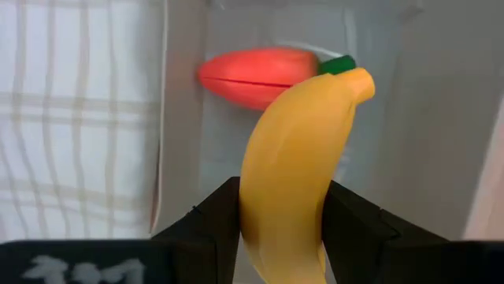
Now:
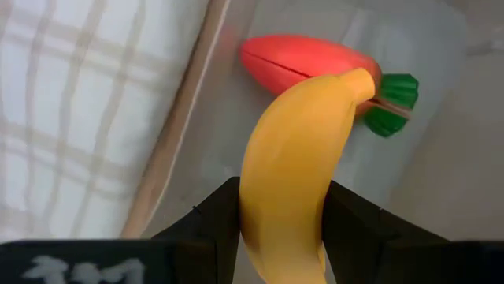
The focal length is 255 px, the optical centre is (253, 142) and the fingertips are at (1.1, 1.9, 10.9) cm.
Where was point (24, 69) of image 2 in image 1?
[41, 140]
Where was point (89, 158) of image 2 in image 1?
[103, 197]
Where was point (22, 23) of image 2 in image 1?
[31, 104]
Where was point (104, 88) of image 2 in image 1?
[102, 137]
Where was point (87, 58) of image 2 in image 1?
[83, 118]
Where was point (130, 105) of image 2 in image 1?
[124, 145]
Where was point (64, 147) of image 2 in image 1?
[84, 193]
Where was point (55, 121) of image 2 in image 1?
[73, 175]
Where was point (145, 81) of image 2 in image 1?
[131, 123]
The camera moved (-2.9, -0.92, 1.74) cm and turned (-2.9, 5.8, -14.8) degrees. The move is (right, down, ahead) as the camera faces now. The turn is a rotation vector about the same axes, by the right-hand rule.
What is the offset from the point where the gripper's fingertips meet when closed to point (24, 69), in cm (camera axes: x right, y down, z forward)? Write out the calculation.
In image 1: (41, 140)
Lens distortion: small
With the camera's turn undone = (41, 140) rotated by (2.9, -5.8, 14.8) degrees = (2, 63)
Parallax in x = 2 - 24 = -22 px
Pixels from centre = 2 - 253 = -251 px
Depth = (focal length * move right - pixels from centre * move ahead) / parallax = (255 * (-2.9) - (-251) * 1.74) / (-22) = (-739.5 - (-436.74)) / (-22) = -302.76 / (-22) = 13.8 cm
Right of the camera = (x - centre x) * depth / focal length = (24 - 253) * 13.8 / 255 = -12.4 cm
Down from the camera = (y - centre y) * depth / focal length = (69 - 142) * 13.8 / 255 = -4.0 cm
From the fingertips = (right, down, depth) - fingertips = (-12.4, -4.0, 13.8) - (1.1, 1.9, 10.9) = (-13.5, -5.9, 2.9) cm
Between the fingers? no
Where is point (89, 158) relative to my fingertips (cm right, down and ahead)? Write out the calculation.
In image 1: (103, 197)
Lens distortion: small
With the camera's turn undone = (103, 197) rotated by (2.9, -5.8, 14.8) degrees = (59, 141)
Parallax in x = 59 - 89 = -30 px
Pixels from centre = 59 - 253 = -194 px
Depth = (focal length * move right - pixels from centre * move ahead) / parallax = (255 * (-2.9) - (-194) * 1.74) / (-30) = (-739.5 - (-337.56)) / (-30) = -401.94 / (-30) = 13.4 cm
Right of the camera = (x - centre x) * depth / focal length = (89 - 253) * 13.4 / 255 = -8.6 cm
Down from the camera = (y - centre y) * depth / focal length = (158 - 142) * 13.4 / 255 = 0.8 cm
From the fingertips = (right, down, depth) - fingertips = (-8.6, 0.8, 13.4) - (1.1, 1.9, 10.9) = (-9.7, -1.1, 2.5) cm
Between the fingers? no
